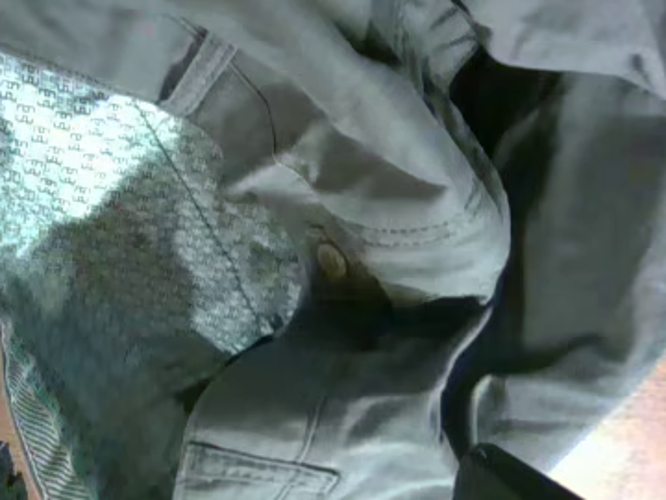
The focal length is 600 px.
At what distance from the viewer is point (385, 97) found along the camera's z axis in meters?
0.153

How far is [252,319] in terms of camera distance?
0.815 feet

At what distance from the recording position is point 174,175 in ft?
0.716

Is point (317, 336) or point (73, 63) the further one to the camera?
point (317, 336)

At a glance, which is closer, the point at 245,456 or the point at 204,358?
the point at 245,456

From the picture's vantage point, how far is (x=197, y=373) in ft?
0.847

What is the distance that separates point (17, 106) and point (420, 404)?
0.534 ft

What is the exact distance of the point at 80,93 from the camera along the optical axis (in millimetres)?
192

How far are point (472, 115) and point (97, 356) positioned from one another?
0.174 meters

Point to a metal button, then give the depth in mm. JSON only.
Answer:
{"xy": [333, 263], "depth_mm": 224}

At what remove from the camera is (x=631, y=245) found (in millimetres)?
202

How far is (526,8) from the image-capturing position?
0.162 meters

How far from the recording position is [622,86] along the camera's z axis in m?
0.199

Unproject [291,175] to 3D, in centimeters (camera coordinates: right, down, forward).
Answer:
(-1.4, -2.4, 19.2)

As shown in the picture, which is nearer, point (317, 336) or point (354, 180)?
point (354, 180)

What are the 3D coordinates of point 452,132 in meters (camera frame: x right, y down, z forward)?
(0.035, -0.035, 0.188)

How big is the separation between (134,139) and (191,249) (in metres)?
0.050

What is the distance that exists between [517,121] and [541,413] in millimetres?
98
